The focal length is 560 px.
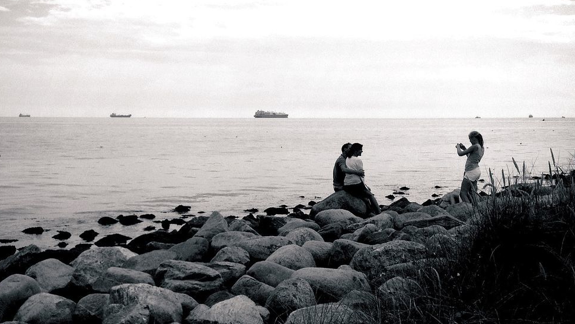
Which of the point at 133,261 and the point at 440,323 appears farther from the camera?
the point at 133,261

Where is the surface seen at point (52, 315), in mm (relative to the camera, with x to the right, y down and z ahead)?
(-2668, 1741, 6250)

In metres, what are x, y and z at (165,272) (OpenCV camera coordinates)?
(-1.68, 1.51, 7.63)

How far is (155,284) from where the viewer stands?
25.2 feet

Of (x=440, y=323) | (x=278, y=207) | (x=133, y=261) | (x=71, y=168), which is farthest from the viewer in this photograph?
(x=71, y=168)

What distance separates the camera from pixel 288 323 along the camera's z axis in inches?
188

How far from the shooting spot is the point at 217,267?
24.9ft

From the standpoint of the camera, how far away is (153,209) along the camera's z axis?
18218mm

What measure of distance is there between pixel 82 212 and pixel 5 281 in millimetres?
10438

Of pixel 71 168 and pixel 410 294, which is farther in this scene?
pixel 71 168

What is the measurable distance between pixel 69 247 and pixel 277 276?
7233 millimetres

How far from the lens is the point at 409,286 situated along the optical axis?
15.6 feet

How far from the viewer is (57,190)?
2199 centimetres

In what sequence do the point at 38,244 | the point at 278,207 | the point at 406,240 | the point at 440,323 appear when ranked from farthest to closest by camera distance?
the point at 278,207
the point at 38,244
the point at 406,240
the point at 440,323

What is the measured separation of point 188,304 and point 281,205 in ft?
40.3

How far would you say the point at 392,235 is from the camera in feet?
30.8

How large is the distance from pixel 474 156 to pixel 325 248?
5.64m

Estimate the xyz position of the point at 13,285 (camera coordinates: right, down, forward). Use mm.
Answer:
(-3507, 1575, 7021)

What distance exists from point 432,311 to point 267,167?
1104 inches

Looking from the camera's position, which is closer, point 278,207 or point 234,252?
point 234,252

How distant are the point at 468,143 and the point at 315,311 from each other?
70796mm

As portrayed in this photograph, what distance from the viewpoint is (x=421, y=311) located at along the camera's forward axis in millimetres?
4318

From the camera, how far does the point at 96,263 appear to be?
26.4ft
